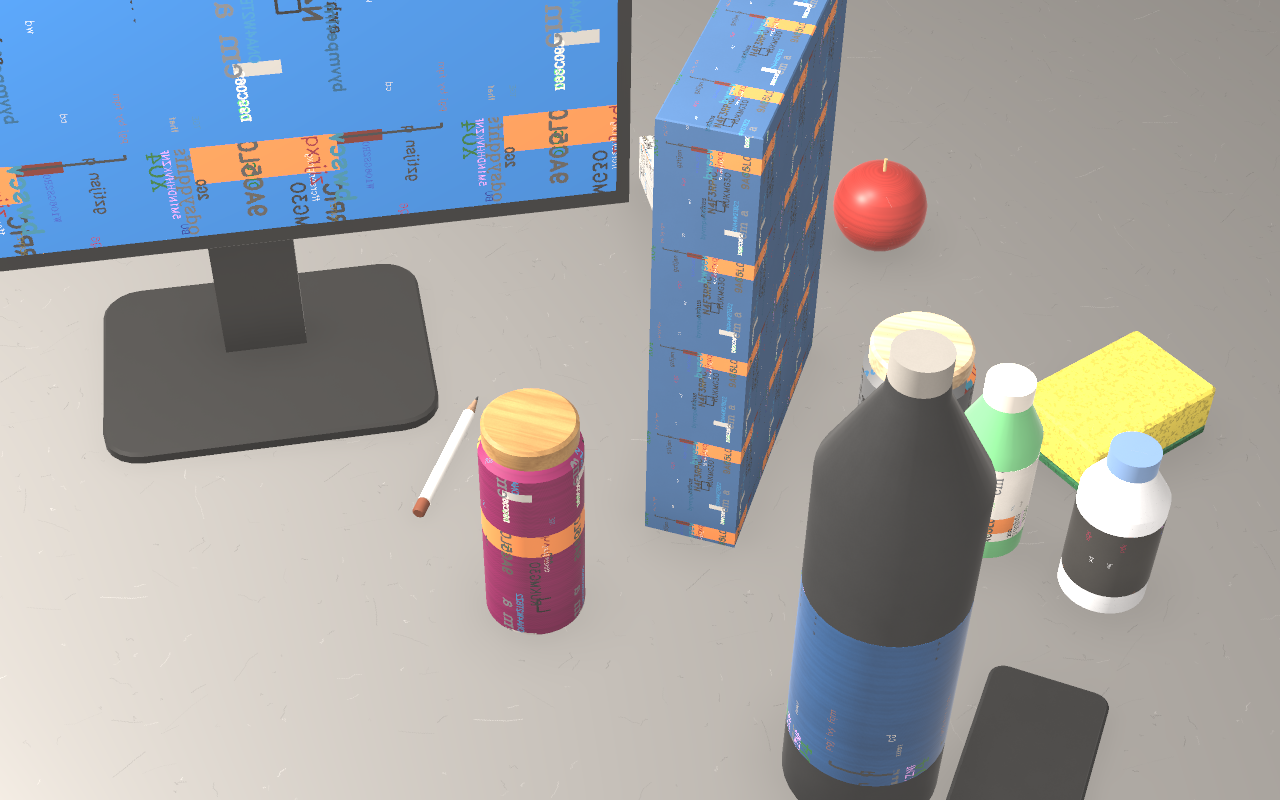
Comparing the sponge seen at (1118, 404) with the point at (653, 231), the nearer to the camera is the point at (653, 231).
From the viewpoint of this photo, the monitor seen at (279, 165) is 120.7 centimetres away.
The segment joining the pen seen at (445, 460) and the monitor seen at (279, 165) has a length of 21.5 centimetres.
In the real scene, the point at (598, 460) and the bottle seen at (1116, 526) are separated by 33.7 centimetres, point to point.
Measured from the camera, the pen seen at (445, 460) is 124.2 centimetres away.
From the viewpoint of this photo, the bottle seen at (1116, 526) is 111.6 centimetres away.
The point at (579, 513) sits 109.4 centimetres from the camera.
